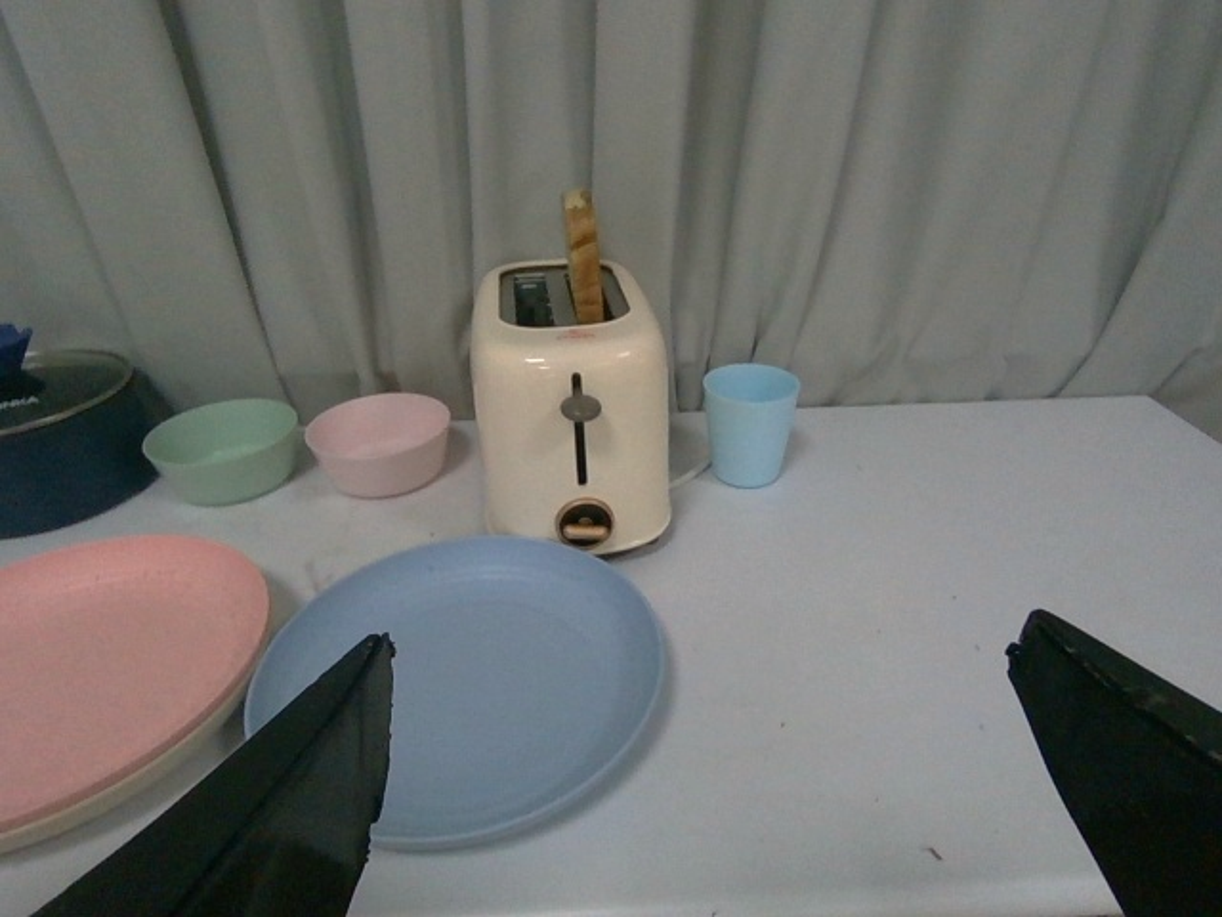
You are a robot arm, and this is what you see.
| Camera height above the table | 0.33 m. |
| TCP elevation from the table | 0.26 m. |
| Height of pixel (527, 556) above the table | 0.02 m. |
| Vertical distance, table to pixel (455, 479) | 0.00 m. |
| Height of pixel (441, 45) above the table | 0.33 m. |
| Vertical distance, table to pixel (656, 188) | 0.23 m. |
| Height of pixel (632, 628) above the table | 0.02 m. |
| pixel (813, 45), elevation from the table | 0.32 m. |
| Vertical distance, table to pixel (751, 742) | 0.00 m. |
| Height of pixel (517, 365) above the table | 0.16 m. |
